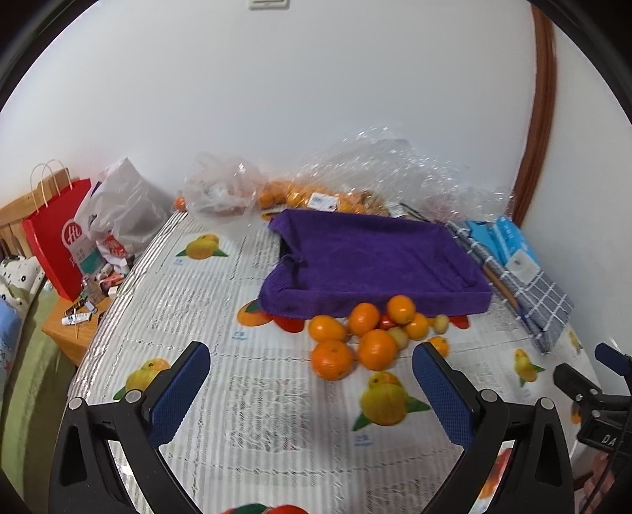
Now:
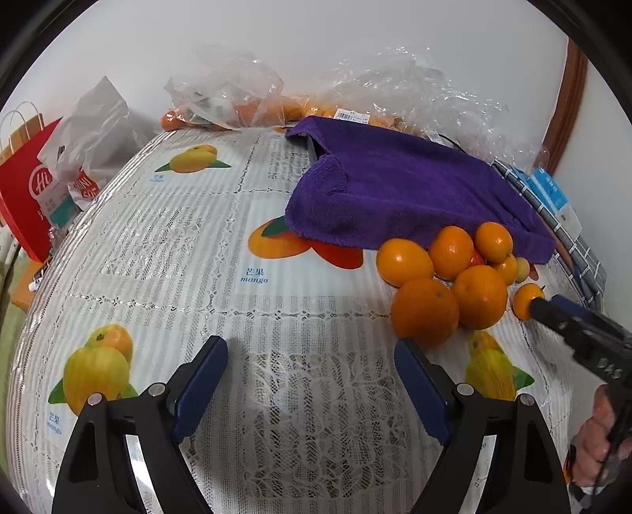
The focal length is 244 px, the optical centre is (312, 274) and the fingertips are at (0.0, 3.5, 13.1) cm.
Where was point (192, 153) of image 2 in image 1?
[201, 242]
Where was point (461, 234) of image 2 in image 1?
[370, 308]
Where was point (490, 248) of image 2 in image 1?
[396, 315]
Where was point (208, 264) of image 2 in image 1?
[214, 328]
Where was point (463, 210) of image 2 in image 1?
[398, 280]
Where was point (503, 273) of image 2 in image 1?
[411, 330]
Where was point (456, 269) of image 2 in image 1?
[362, 331]
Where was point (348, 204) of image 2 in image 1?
[291, 296]
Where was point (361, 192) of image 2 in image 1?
[313, 277]
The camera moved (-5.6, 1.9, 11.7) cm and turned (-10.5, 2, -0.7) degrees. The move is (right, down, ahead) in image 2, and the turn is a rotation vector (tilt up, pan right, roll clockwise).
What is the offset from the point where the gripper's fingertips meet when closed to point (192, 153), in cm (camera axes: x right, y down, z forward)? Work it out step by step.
Match in image 1: (201, 242)
Lens distortion: too large to triangulate
Depth: about 23.9 cm
Right of the camera: about -14.2 cm
Down from the camera: about -14.4 cm
Offset = (right, down, depth) - fingertips = (-14.2, -14.4, 23.9) - (0.0, 3.5, 13.1) = (-14.2, -17.9, 10.8) cm
Would closing now pinch that exact spot? no
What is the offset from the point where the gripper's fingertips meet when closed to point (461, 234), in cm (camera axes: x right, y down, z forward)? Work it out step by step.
Match in image 1: (370, 308)
Lens distortion: too large to triangulate
Depth: about 15.1 cm
Right of the camera: about 10.9 cm
Down from the camera: about -2.9 cm
Offset = (right, down, depth) - fingertips = (10.9, -2.9, 15.1) - (0.0, 3.5, 13.1) = (10.9, -6.4, 2.0) cm
Would closing now pinch that exact spot? no
